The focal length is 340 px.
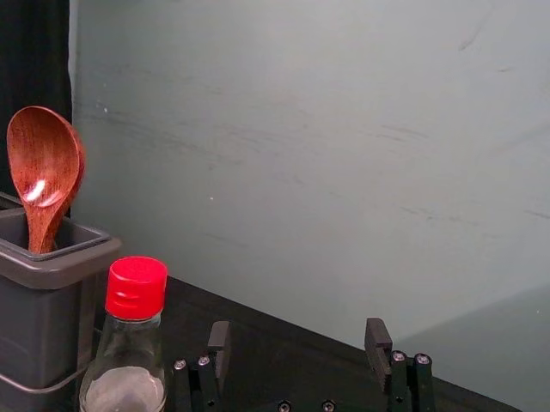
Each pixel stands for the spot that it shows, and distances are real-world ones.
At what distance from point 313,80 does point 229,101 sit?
183 mm

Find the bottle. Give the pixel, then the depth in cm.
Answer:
(131, 344), 18.9 cm

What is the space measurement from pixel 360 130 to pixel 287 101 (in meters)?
0.159

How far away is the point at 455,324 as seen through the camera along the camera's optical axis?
69.5 centimetres

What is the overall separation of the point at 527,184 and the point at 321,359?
0.501 meters

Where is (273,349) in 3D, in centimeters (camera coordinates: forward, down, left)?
(40.1, 17.0, 0.1)

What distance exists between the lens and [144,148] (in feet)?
2.658

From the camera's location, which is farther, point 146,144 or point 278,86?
point 146,144

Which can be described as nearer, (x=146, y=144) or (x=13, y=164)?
(x=13, y=164)

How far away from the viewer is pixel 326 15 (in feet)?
2.072

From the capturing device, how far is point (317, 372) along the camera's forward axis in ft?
1.253

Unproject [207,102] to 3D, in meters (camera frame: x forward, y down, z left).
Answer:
(0.738, -0.228, 0.146)

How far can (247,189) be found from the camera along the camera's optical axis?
75.6 cm

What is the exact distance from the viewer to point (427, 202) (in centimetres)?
66.0

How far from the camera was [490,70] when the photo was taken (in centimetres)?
58.3

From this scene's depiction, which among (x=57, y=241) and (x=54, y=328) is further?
(x=57, y=241)

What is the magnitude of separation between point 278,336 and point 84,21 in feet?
2.723

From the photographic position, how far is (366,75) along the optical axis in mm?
638
